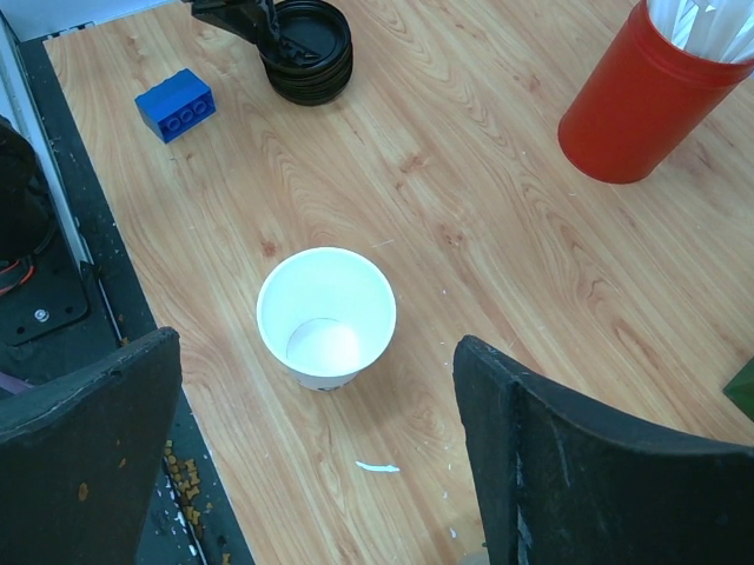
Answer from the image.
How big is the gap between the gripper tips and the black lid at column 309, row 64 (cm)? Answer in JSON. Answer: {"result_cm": 40.7}
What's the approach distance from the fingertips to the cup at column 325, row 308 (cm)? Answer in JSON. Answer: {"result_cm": 16.4}
